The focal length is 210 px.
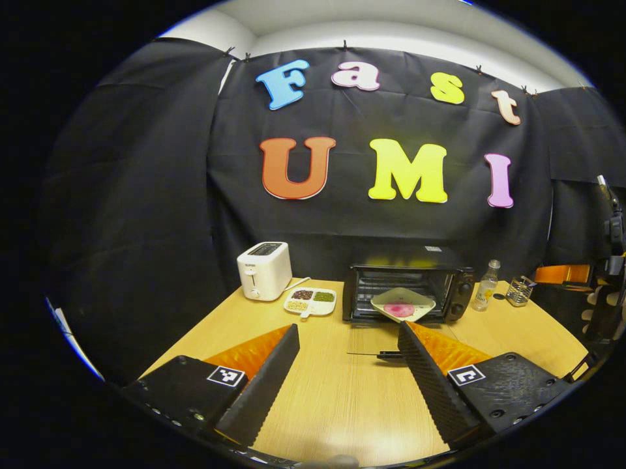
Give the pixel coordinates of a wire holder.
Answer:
[519,290]

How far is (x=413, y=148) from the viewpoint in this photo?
71.9 centimetres

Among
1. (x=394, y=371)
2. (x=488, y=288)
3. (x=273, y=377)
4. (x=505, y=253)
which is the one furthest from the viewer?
(x=505, y=253)

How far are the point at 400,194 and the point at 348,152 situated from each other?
27.8 centimetres

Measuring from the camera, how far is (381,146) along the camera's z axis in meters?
0.731

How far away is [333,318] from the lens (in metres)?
0.516

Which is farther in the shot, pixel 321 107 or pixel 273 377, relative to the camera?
pixel 321 107

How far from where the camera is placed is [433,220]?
2.350 ft

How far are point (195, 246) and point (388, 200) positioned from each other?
794mm

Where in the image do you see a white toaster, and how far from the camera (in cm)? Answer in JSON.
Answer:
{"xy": [264, 270], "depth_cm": 58.1}

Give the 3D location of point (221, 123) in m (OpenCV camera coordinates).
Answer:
(-0.423, -0.536, 0.720)

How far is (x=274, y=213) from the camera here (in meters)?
0.817

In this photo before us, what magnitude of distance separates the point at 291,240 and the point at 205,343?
0.540 meters

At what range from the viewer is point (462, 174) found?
0.677 m

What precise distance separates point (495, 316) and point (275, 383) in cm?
64.9

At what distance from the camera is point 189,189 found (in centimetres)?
69.0

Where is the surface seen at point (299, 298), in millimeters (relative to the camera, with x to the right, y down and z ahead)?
(-45, 214, 590)

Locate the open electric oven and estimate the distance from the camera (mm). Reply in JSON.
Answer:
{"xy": [405, 258], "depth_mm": 481}

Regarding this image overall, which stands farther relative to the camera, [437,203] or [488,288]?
[437,203]

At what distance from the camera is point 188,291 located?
714 millimetres

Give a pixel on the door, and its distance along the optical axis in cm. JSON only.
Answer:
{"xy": [373, 339], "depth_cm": 41.7}
